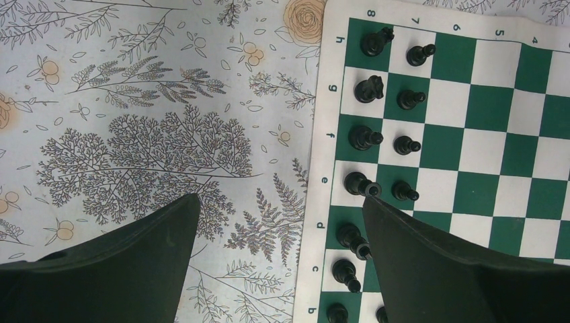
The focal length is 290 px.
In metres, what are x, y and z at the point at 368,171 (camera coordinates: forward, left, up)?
(0.236, -0.067, -0.005)

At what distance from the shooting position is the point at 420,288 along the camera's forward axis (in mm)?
88

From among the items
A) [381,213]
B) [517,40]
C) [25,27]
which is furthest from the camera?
[517,40]

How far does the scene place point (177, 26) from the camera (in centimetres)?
20.9

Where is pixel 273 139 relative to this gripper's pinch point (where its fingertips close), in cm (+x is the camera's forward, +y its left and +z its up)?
(7.6, 0.8, 3.8)

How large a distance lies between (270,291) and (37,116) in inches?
8.57

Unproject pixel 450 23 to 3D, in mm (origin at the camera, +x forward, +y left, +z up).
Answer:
(233, -133, 115)

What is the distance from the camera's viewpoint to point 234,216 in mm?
228

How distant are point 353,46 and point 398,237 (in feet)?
0.559

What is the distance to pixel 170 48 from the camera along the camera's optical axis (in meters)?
0.210

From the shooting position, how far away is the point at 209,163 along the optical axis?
222 mm

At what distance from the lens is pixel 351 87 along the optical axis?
0.228 m

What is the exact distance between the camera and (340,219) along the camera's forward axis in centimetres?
23.8

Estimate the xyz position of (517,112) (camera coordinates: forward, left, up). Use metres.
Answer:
(0.247, -0.200, 0.046)

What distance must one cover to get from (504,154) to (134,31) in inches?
12.43

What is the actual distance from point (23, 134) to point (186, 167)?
115 mm

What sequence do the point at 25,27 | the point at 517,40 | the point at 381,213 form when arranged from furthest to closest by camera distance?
the point at 517,40, the point at 25,27, the point at 381,213

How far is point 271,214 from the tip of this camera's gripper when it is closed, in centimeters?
8.5

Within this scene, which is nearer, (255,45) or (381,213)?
(381,213)

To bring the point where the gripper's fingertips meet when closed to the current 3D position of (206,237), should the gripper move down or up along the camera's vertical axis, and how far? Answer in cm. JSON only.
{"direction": "down", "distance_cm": 3.9}

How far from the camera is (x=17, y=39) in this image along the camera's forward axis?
19.8cm

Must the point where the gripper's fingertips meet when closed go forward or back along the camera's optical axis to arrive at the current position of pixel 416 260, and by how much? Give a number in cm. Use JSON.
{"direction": "back", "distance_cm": 5.9}

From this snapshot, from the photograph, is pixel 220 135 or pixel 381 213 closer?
pixel 381 213

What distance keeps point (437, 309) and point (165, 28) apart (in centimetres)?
23.0

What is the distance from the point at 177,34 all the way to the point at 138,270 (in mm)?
181

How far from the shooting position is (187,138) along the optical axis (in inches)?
8.57

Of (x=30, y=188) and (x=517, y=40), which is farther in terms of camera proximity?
(x=517, y=40)
